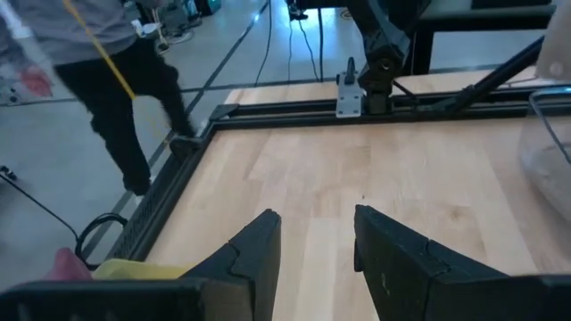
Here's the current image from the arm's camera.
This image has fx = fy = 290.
Next: the surface at (111, 265) or the surface at (18, 273), which is closer to the camera? Reply in plain English.

The nearer one is the surface at (111, 265).

Which is closest to the camera between the surface at (80, 144) and the surface at (376, 235)? Reply in plain English.

The surface at (376, 235) is the nearer one.

Who is nearer to the camera, the surface at (542, 152) or the surface at (219, 75)? Reply in plain English.

The surface at (542, 152) is nearer the lens.

From this vantage point, how far off is the surface at (217, 188) in mm? Reply in plain English.

The camera is 540 millimetres from the surface at (217, 188).

Distance between the surface at (542, 152) and the surface at (219, 75) please
In mm, please. Reply in plain English.

Around 2940 millimetres, point to point.

Q: distance between the surface at (376, 235) and the surface at (217, 188) in mm? Reply in plain English.

484 millimetres

Next, the distance between the surface at (111, 265) and the surface at (18, 273). In mm, please. Reply in plain English.

My estimate is 1812 millimetres.

